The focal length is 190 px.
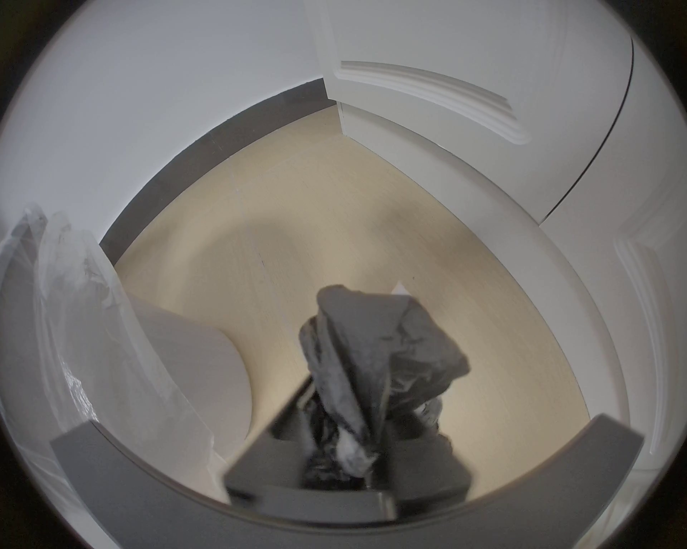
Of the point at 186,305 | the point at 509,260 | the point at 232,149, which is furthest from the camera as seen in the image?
the point at 232,149

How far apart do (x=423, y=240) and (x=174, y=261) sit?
17.83 inches

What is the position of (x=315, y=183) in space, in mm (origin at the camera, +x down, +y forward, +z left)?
(-158, 298, 48)

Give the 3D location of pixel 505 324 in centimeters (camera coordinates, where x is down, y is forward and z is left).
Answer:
(5.5, 16.5, -18.5)

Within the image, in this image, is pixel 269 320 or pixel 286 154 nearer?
pixel 269 320

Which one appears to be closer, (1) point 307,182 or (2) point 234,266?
(2) point 234,266

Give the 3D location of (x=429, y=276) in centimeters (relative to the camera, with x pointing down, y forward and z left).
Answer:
(0.1, 20.4, -10.0)

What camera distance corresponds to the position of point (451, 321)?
180mm

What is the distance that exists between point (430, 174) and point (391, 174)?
76mm

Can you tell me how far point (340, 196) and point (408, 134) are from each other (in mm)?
134

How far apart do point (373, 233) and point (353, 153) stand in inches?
7.74

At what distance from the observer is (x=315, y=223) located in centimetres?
26.2

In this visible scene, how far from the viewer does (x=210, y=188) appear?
37.0cm

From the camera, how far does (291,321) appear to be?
21.0 cm

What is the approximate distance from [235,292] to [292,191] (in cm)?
19.3

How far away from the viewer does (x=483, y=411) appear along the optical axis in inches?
5.27

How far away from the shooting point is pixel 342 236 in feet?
0.81

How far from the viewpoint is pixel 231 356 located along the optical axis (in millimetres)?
180

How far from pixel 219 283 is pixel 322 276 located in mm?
166

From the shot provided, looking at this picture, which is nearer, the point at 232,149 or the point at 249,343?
the point at 249,343

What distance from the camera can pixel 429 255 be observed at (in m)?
0.21

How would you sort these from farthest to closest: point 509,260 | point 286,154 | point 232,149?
point 232,149
point 286,154
point 509,260

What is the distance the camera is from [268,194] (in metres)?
0.31
